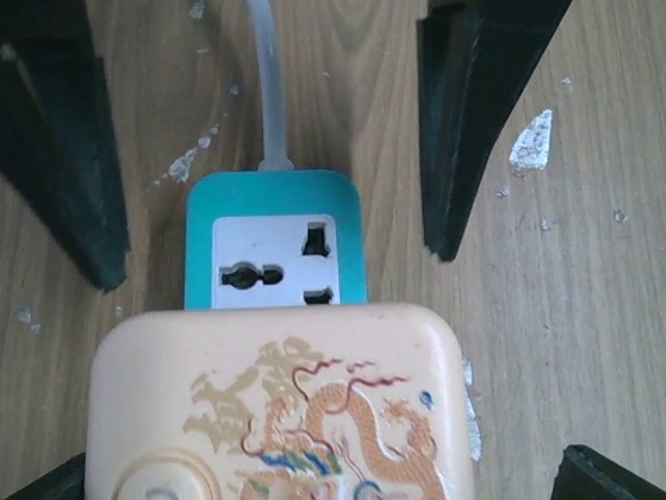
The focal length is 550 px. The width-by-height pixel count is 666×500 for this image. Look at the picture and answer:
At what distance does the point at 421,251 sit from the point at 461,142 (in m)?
0.071

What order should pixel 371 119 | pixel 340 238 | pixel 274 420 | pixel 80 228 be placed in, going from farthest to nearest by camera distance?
pixel 371 119 → pixel 340 238 → pixel 80 228 → pixel 274 420

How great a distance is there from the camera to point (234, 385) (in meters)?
0.078

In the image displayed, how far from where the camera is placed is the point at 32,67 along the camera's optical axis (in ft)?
0.443

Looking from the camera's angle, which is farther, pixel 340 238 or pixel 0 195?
pixel 0 195

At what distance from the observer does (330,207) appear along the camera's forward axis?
0.155 meters

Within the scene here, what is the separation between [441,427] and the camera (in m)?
0.076

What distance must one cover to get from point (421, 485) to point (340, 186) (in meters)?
0.098

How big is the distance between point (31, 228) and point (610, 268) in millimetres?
195

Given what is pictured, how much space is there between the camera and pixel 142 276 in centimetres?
17.7

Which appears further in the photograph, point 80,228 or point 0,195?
point 0,195

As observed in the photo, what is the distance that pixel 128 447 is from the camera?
0.075 metres

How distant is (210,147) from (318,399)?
5.39 inches

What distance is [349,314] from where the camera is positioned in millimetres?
82

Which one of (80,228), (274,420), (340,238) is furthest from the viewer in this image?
(340,238)

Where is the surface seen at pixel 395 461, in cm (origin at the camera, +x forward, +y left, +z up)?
(7.4, -0.9, -2.9)

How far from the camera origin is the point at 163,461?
7.4 centimetres

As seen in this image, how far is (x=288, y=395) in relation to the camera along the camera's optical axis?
77 millimetres

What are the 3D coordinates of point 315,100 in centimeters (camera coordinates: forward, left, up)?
(20.4, 0.6, 5.4)

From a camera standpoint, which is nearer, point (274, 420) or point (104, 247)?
point (274, 420)

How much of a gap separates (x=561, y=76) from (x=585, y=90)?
10 millimetres

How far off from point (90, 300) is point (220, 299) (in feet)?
0.182

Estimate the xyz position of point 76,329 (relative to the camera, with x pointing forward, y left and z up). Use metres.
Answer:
(0.170, 0.080, -0.025)
